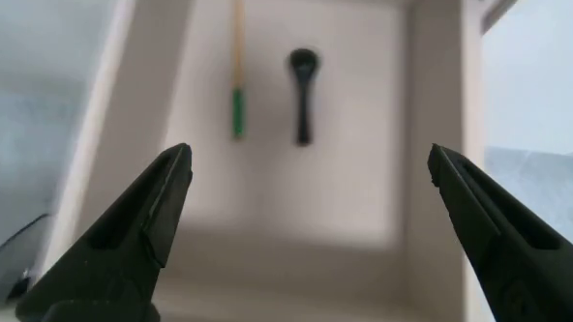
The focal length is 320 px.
From where the camera is, is pixel [390, 203] the more distant one compared to pixel [95, 132]? Return a boolean.
True
How far apart, point to point, are pixel [381, 180] and pixel [398, 293]?
14.6 cm.
How far is pixel [459, 316] from where the picture was taken?
27.9 cm.
